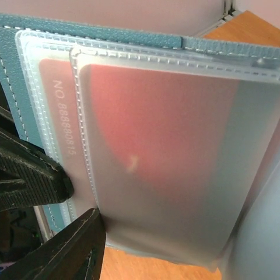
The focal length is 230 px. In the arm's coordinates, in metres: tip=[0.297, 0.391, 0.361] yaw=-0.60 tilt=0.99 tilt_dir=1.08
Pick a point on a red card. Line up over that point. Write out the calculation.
Red card: at (159, 116)
Spot straight below the gripper: (170, 219)
Error right in the picture ≈ 0.005 m, after correcting for the viewing angle (in raw pixels, the point is left of the landing spot)
Error up in the picture ≈ 0.018 m
Picture right, in the arm's axes = (cos(yaw), sin(yaw)) = (cos(-0.60), sin(-0.60)) = (0.825, -0.565)
Picture up, in the arm's axes = (-sin(yaw), cos(yaw)) = (0.565, 0.825)
Move = error right × picture right + error up × picture up = 0.005 × (0.825, -0.565) + 0.018 × (0.565, 0.825) = (0.014, 0.012) m
Goal = tip + move = (0.297, 0.391) + (0.014, 0.012) = (0.311, 0.403) m
Distance to move = √(0.014² + 0.012²) = 0.018 m
Already lined up (within 0.02 m)? 0.018 < 0.02, so yes
